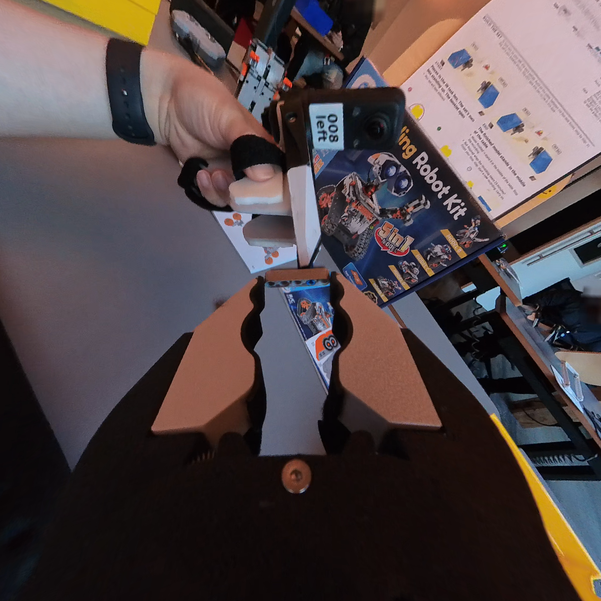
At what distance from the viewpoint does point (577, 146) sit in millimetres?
371

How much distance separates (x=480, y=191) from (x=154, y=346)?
1.724 feet

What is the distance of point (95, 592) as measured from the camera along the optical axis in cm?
3.8

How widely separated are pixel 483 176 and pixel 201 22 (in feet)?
2.183

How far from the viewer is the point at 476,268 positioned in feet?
4.853

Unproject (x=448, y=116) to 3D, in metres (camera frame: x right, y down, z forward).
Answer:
(0.248, -0.308, 0.423)

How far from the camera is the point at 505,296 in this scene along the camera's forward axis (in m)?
1.558

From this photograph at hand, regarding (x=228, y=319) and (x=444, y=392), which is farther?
(x=228, y=319)

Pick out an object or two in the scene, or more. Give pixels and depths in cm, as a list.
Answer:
- dark blue kit box (406, 211): 37.4 cm
- booklet (312, 318): 36.3 cm
- printed instruction sheet (520, 81): 38.4 cm
- blue pin (311, 282): 15.2 cm

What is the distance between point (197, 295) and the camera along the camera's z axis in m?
0.274

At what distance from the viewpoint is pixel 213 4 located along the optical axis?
2.347m

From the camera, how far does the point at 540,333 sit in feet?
5.622

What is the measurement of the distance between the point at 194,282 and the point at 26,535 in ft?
0.678

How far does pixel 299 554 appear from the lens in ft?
0.134

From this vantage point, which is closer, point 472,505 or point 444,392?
point 472,505

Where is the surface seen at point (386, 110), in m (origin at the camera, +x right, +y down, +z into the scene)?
(0.070, -0.154, 0.205)

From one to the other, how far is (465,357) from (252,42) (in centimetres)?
267.0

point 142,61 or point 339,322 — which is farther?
point 142,61
